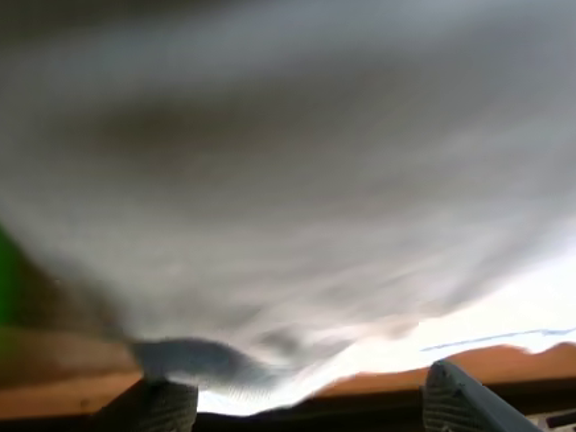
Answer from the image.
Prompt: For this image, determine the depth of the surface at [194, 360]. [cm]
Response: About 9.9 cm from the camera.

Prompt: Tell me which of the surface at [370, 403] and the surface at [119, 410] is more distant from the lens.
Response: The surface at [370, 403] is farther.

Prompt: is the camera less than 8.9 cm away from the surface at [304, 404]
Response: No

